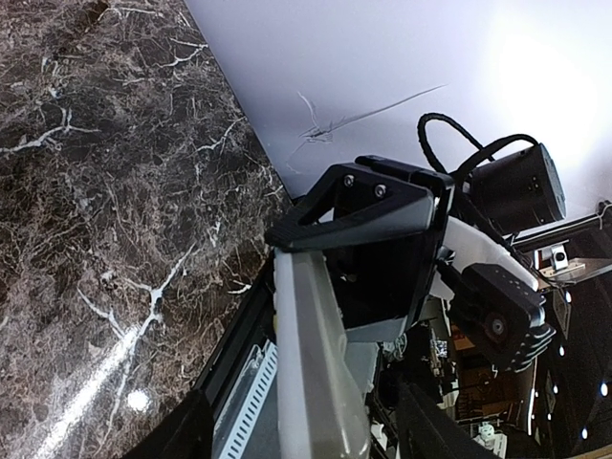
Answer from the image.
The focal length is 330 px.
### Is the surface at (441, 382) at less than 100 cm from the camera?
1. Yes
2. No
2.

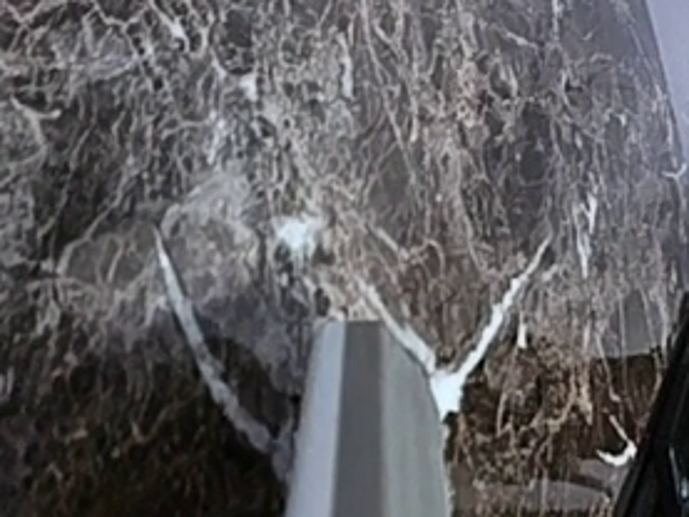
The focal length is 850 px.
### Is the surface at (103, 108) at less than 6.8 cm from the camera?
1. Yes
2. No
2.

